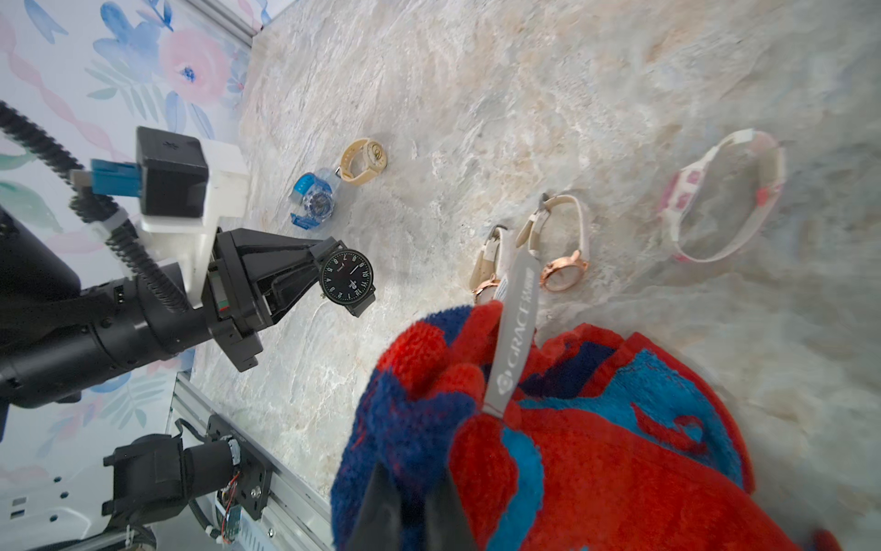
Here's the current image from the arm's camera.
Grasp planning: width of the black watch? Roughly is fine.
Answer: approx. 5cm
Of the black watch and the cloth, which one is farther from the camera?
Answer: the black watch
